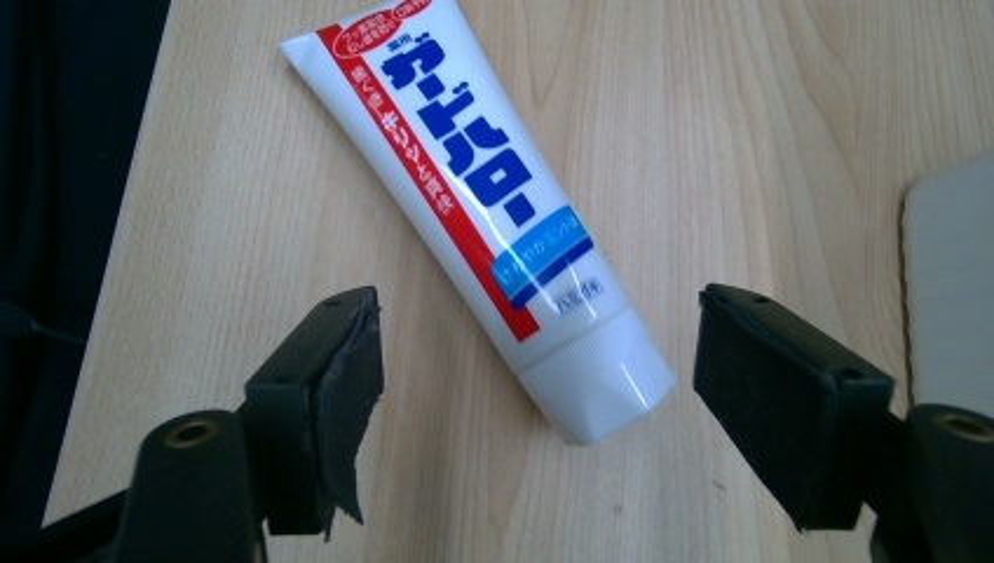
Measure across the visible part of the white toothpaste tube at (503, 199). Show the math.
Real size ≈ 3.9 cm
Endpoints: (434, 250), (546, 169)
Size in the image = √((546 - 434)² + (250 - 169)²) = 138 px
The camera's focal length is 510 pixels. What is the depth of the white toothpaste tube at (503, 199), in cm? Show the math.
Distance from the camera = focal length × real size / size in the image = 510 × 3.9 / 138 = 14.4 cm
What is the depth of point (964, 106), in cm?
22.4
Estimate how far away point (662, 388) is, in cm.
13.5
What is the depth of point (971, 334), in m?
0.17
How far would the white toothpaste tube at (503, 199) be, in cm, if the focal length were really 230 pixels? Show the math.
Distance from the camera = focal length × real size / size in the image = 230 × 3.9 / 138 = 6.5 cm
